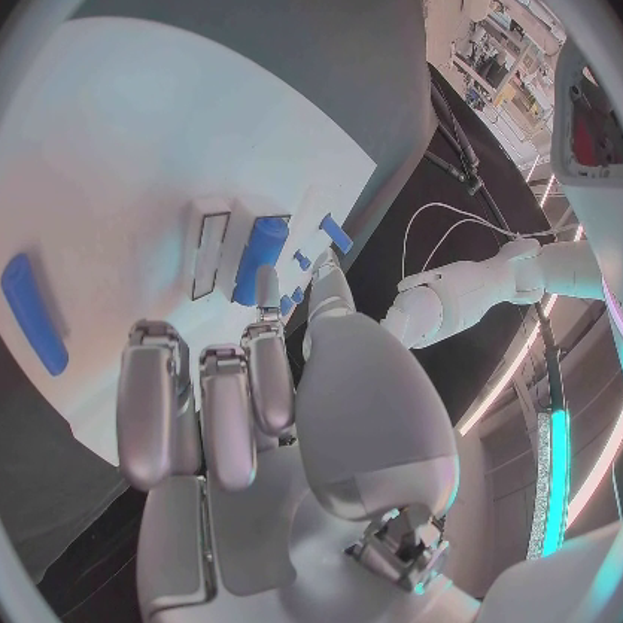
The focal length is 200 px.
<question>If you measured from the camera, how much farther would the point at [482, 435] be than the point at [295, 127], in cm? Roughly is fine. Digits only.</question>
<answer>189</answer>
<question>What distance separates the point at [324, 124] from the camera, in cm? Roughly is fine. Digits only.</question>
<answer>13</answer>
<question>Which is nearer to us in this shot, the point at [346, 124] or the point at [315, 115]?</question>
<answer>point at [315, 115]</answer>
<question>How far is the point at [428, 121] from where the picture was taken, in cm? Roughly is fine. Digits only.</question>
<answer>34</answer>
<question>is the point at [364, 163] closer than 10 cm to the camera
Write 1 for yes and 0 for no.</question>
<answer>0</answer>
